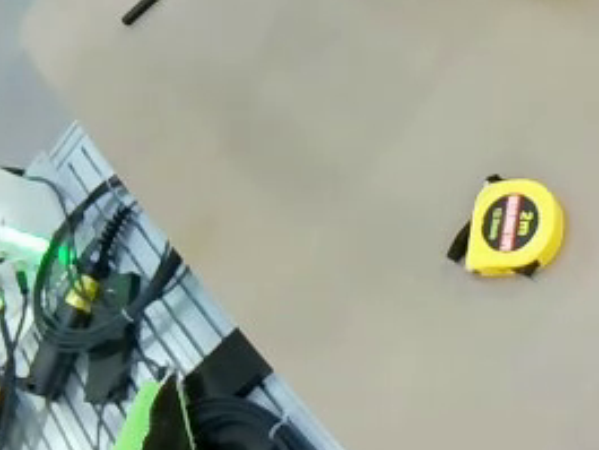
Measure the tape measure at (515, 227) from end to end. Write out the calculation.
Physical size ≈ 6.3 cm
Opposite edges: (491, 274), (538, 184)
Size in the image = sqrt((538 - 491)^2 + (274 - 184)^2) = 102 px
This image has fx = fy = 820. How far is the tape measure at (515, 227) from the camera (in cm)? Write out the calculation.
Distance from the camera = focal length * physical size / size in the image = 820 * 6.3 / 102 = 50.6 cm
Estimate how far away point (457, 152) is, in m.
0.577
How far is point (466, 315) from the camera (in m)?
0.515
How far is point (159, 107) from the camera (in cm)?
78.8
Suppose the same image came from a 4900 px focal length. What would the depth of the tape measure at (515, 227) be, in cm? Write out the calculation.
Distance from the camera = focal length * physical size / size in the image = 4900 * 6.3 / 102 = 302.6 cm
